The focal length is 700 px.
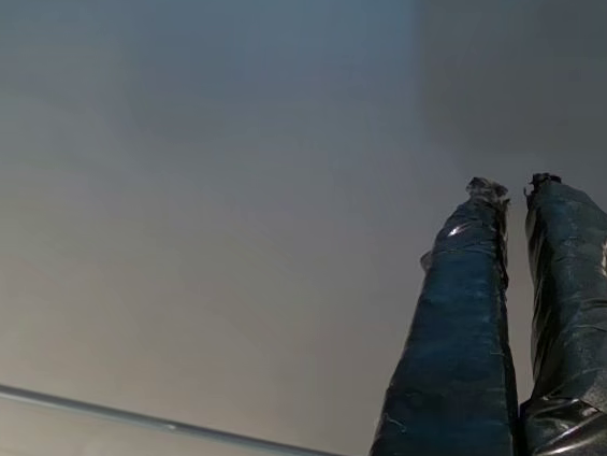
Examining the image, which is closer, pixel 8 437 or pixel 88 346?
pixel 88 346

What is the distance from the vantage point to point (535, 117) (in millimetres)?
187

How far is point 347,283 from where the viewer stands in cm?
26.8

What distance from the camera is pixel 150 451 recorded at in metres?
0.479

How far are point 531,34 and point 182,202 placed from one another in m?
0.137

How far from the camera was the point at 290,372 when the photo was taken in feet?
1.108

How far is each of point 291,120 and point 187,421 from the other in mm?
260

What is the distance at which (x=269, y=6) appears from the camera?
0.186 metres

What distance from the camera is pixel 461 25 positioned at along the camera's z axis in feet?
0.569

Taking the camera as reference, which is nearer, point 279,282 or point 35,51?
point 35,51

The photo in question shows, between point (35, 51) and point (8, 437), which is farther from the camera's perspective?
point (8, 437)

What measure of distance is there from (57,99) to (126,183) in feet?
0.119

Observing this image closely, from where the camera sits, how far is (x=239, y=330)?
320 mm

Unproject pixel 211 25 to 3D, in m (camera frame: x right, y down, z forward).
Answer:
(-0.023, -0.053, 0.197)

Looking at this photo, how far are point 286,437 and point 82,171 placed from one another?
0.207 m

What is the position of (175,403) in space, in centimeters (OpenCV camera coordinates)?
(-6.9, 9.9, 40.4)

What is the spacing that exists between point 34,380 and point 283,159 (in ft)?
0.913

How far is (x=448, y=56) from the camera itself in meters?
0.180

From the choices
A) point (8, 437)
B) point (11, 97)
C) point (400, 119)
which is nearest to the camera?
point (400, 119)

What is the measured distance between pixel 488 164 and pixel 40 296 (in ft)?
0.763

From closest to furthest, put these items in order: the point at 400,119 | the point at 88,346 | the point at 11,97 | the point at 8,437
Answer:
the point at 400,119 < the point at 11,97 < the point at 88,346 < the point at 8,437

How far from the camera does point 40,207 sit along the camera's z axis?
28.9 centimetres

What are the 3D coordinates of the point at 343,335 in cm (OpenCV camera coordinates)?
(1.8, 4.6, 29.8)
